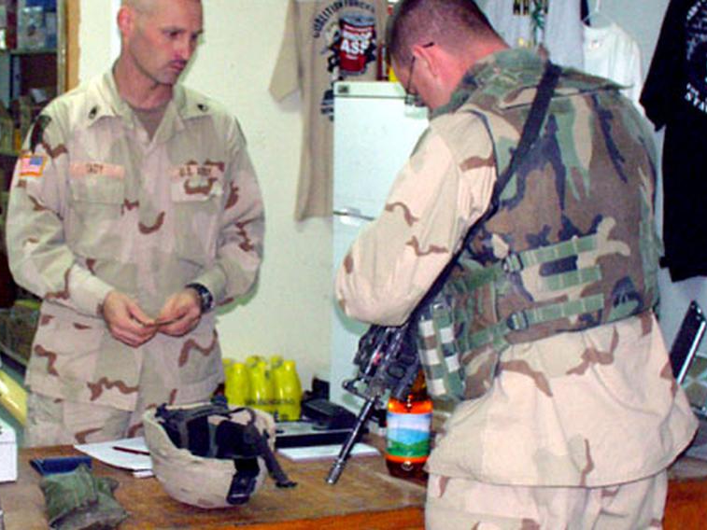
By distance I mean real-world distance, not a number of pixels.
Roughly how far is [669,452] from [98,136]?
1710 mm

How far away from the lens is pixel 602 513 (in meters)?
1.90

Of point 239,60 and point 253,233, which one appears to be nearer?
point 253,233

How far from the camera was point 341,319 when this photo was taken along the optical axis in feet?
15.9

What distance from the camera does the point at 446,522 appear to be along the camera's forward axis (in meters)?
1.87

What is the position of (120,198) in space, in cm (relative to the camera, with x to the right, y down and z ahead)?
(-60, -17, 294)

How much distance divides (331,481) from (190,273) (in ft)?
3.23

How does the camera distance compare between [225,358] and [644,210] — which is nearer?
[644,210]

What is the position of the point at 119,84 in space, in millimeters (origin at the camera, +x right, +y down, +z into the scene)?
(-621, -479, 3022)

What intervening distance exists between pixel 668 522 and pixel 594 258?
804 millimetres

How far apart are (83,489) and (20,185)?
45.1 inches

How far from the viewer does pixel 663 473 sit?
1.98 m

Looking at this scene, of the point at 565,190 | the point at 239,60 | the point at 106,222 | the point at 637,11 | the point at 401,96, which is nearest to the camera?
the point at 565,190

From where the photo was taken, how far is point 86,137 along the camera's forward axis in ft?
9.66

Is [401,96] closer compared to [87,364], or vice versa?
[87,364]

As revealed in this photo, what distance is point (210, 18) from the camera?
18.2 feet

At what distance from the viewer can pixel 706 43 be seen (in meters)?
3.25

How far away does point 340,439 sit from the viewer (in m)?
2.56

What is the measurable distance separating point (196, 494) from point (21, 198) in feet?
3.90

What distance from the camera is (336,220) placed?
4.95m

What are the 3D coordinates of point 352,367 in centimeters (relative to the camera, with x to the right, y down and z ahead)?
(0, 43, 476)

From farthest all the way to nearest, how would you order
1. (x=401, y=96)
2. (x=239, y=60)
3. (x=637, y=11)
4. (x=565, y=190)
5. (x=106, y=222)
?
(x=239, y=60)
(x=401, y=96)
(x=637, y=11)
(x=106, y=222)
(x=565, y=190)

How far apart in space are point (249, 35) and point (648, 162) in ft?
12.9
